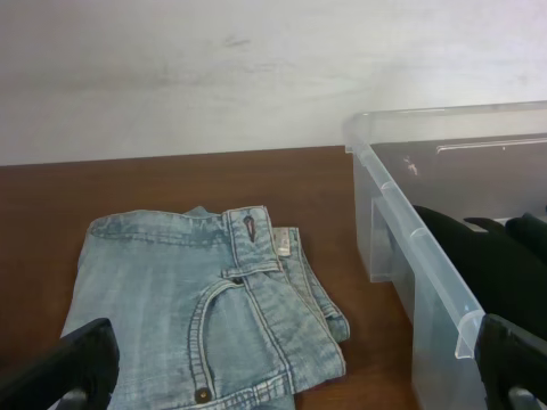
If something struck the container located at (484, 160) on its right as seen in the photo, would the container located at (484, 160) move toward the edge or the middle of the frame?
the middle
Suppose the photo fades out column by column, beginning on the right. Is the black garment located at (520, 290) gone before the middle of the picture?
yes
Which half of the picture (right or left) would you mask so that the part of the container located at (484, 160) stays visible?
left
